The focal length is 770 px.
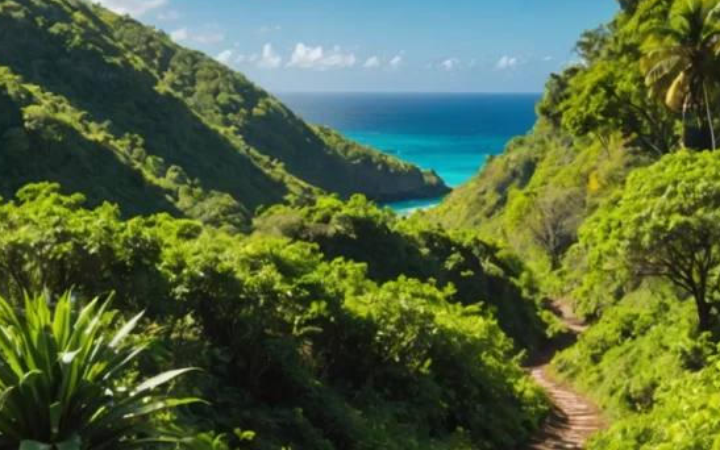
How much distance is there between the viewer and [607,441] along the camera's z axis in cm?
833

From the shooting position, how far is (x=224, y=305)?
861 cm

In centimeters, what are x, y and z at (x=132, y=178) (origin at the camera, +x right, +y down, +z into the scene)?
(-1318, -268, 4407)

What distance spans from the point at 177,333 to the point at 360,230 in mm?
13881

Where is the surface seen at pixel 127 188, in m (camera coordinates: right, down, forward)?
(-13.18, -2.02, 43.06)

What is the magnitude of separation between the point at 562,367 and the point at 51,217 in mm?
17546

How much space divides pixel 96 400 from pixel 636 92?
106ft

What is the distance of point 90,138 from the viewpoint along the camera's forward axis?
149 feet

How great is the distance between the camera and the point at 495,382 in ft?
45.7

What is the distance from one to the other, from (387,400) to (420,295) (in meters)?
3.05

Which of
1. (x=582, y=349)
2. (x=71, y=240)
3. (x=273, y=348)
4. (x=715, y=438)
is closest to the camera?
(x=715, y=438)

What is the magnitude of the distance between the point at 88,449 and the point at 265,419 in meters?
4.36

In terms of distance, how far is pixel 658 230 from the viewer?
54.8 feet

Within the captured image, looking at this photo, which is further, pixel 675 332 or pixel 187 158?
pixel 187 158

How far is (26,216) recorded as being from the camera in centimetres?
741

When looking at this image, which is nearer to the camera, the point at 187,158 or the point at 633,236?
the point at 633,236

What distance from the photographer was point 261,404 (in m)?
8.35

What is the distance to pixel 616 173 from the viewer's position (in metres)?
34.4

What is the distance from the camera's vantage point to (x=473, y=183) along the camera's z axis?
220 ft

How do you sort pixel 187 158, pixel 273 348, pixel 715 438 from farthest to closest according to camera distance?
pixel 187 158 → pixel 273 348 → pixel 715 438

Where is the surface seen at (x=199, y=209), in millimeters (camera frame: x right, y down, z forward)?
(-8640, -791, 40994)

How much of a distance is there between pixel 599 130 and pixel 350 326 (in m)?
26.1
